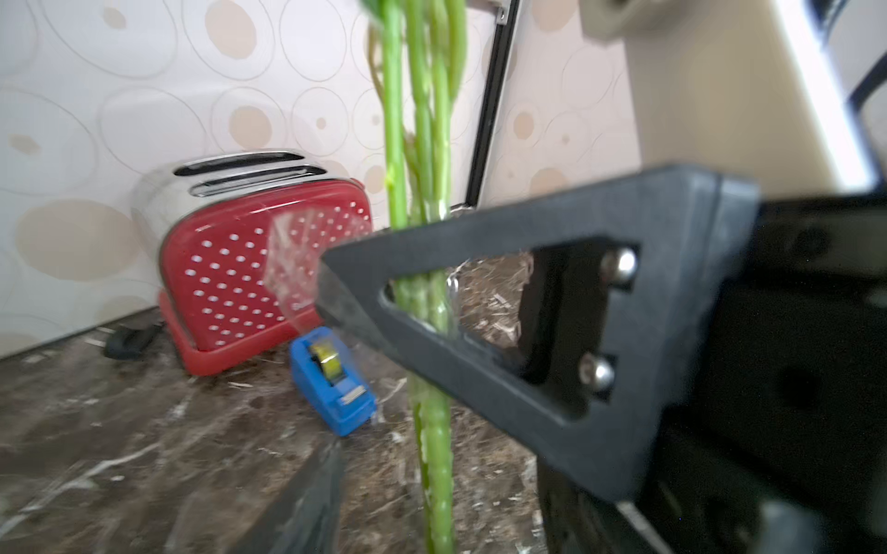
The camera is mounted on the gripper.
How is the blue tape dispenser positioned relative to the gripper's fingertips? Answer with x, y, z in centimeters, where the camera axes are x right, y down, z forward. (-12.4, 6.4, 25.8)
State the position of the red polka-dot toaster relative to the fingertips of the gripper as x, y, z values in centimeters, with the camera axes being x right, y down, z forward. (-23.1, -11.6, 21.4)
